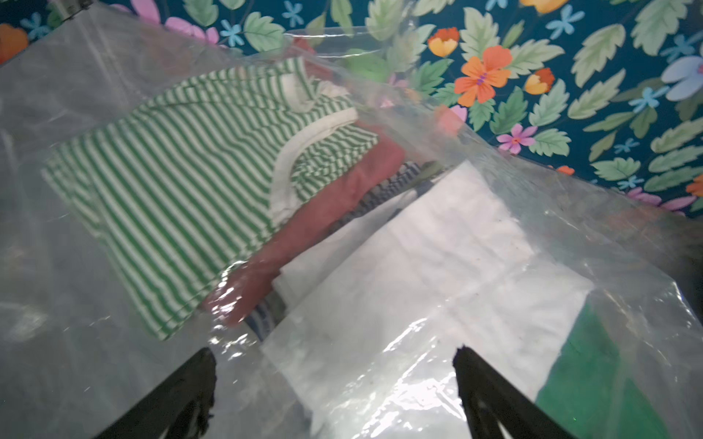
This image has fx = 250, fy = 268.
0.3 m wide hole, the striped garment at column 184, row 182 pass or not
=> yes
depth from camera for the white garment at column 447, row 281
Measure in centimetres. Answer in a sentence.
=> The depth of the white garment at column 447, row 281 is 19.5 cm.
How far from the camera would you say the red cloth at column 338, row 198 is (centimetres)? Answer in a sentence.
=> The red cloth at column 338, row 198 is at a depth of 22.9 cm.
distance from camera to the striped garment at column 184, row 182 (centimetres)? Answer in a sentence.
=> Looking through the camera, the striped garment at column 184, row 182 is about 20.4 cm away.
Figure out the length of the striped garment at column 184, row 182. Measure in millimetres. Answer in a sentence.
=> Based on the photo, the length of the striped garment at column 184, row 182 is estimated at 266 mm.
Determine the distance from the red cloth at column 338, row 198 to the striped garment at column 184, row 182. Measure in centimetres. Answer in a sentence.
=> Taking depth into account, the red cloth at column 338, row 198 and the striped garment at column 184, row 182 are 13.1 cm apart.
